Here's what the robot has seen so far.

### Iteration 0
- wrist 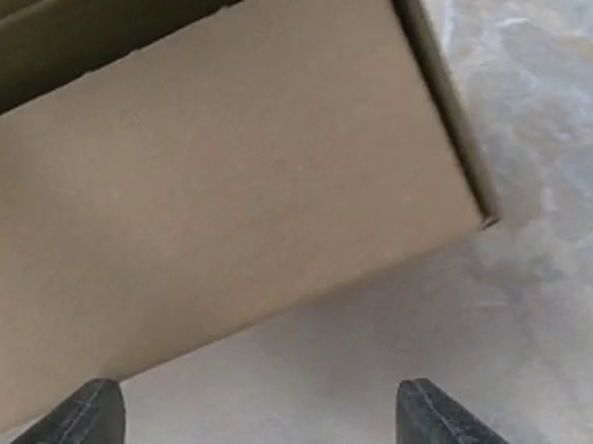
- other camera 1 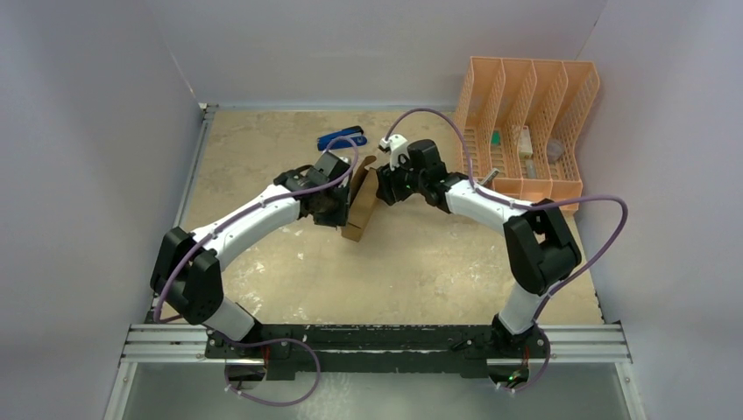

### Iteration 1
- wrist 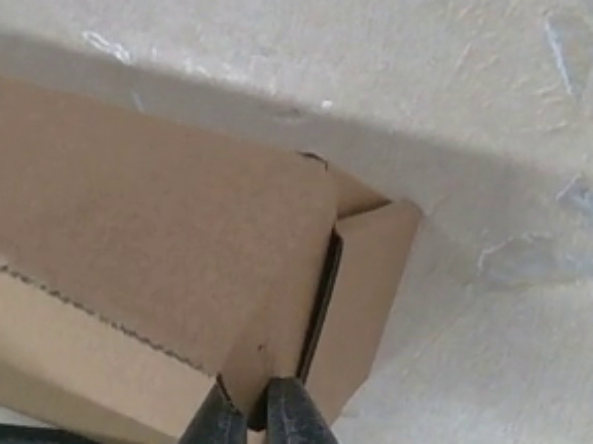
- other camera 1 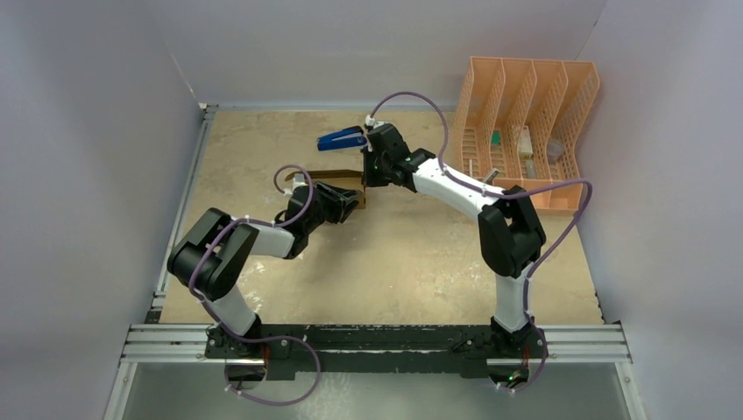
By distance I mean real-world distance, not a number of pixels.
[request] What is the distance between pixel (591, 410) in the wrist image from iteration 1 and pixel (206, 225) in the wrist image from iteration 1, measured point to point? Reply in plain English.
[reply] Straight-line distance, pixel (591, 410) in the wrist image from iteration 1 to pixel (206, 225) in the wrist image from iteration 1: 14.1 centimeters.
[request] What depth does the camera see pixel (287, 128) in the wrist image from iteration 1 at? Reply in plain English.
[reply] Seen from the camera, pixel (287, 128) in the wrist image from iteration 1 lies at a depth of 24.7 centimeters.
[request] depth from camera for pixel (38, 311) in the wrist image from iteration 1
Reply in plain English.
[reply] The distance from the camera to pixel (38, 311) in the wrist image from iteration 1 is 17.9 centimeters.
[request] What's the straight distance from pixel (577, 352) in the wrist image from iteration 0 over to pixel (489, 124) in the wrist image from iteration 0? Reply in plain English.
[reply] As the crow flies, pixel (577, 352) in the wrist image from iteration 0 to pixel (489, 124) in the wrist image from iteration 0 is 6.2 centimeters.
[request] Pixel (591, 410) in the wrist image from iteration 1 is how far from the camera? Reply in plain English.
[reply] The estimated depth of pixel (591, 410) in the wrist image from iteration 1 from the camera is 23.1 centimeters.
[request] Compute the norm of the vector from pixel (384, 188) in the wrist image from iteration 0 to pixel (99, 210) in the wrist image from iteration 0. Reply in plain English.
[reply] The distance from pixel (384, 188) in the wrist image from iteration 0 to pixel (99, 210) in the wrist image from iteration 0 is 4.7 centimeters.
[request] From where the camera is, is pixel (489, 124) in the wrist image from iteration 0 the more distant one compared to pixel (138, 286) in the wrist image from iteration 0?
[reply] Yes.
